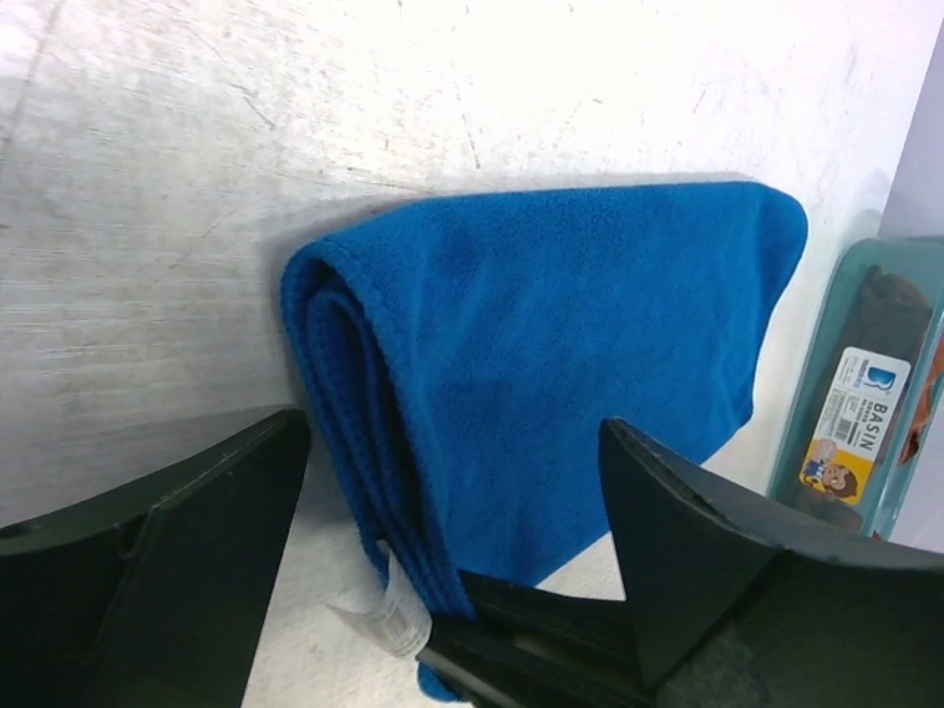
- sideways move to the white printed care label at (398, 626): 1.2 centimetres to the left
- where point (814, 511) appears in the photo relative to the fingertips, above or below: below
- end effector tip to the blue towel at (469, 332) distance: 3.2 centimetres
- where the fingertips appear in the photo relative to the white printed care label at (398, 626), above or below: above
